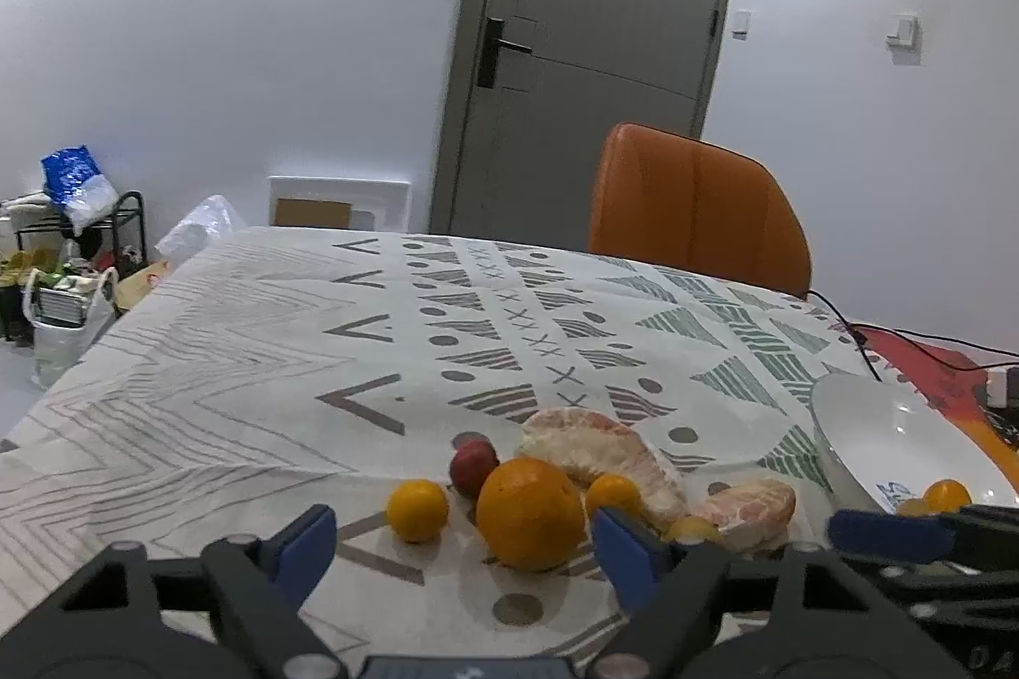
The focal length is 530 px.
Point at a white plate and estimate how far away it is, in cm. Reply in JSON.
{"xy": [883, 444], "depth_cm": 29.2}
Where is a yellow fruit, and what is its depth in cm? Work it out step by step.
Pixel: (530, 511)
Edges: (501, 465), (559, 563)
Size in pixels = sqrt((559 - 501)**2 + (563 - 465)**2) = 114 px
Real size ~ 4.2 cm
Distance = focal length * real size / size in pixels = 530 * 4.2 / 114 = 19.5 cm
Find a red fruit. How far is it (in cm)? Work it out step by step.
Pixel: (474, 460)
Edges: (456, 490), (488, 441)
Size in pixels = sqrt((488 - 456)**2 + (490 - 441)**2) = 59 px
Real size ~ 2.4 cm
Distance = focal length * real size / size in pixels = 530 * 2.4 / 59 = 21.6 cm
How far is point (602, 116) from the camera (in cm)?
154.2
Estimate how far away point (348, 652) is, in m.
0.15
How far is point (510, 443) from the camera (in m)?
0.26
